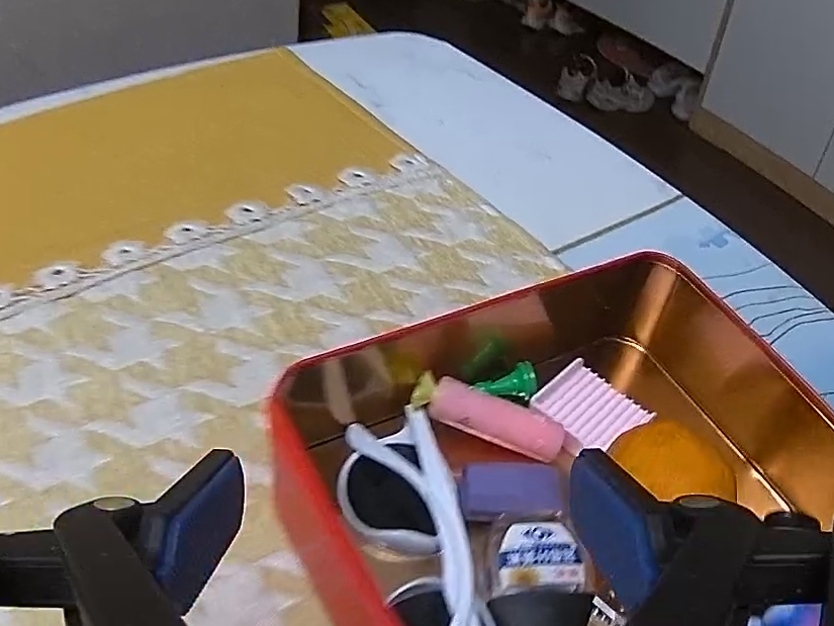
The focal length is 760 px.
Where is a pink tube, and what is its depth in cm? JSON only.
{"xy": [484, 415], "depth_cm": 27.6}
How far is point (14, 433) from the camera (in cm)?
27.6
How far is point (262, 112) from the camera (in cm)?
47.3
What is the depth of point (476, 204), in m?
0.424
